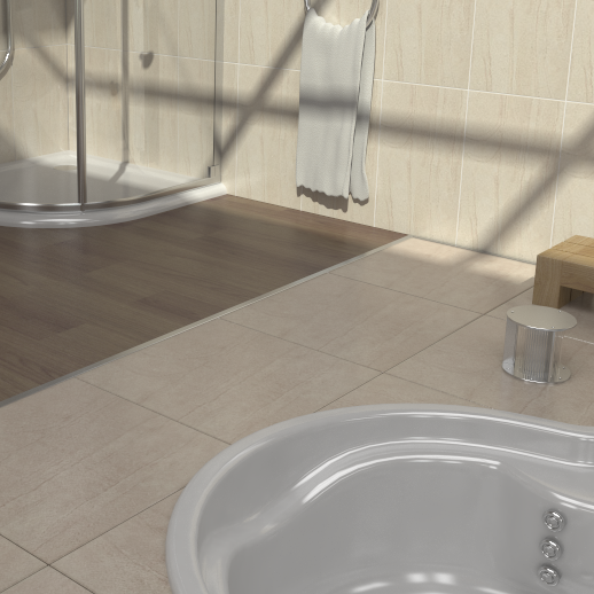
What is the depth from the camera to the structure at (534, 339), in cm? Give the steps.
Edge pixels: (539, 305), (539, 383)
Actual span across the line of sight ~ 17.7 cm
Apparent span = 383 - 305 = 78 px
Focal length ~ 1020 px
Distance from the camera = focal length * actual span / apparent span = 1020 * 17.7 / 78 = 231.5 cm
